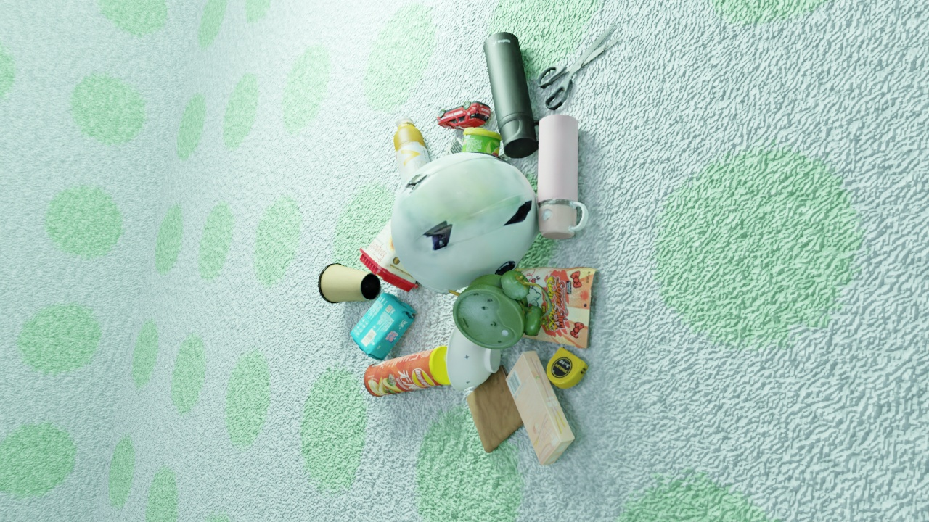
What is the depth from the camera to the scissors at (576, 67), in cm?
113.9
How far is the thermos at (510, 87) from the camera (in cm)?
119.9
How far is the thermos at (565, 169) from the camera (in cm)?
108.1
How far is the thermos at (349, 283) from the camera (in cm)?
147.5
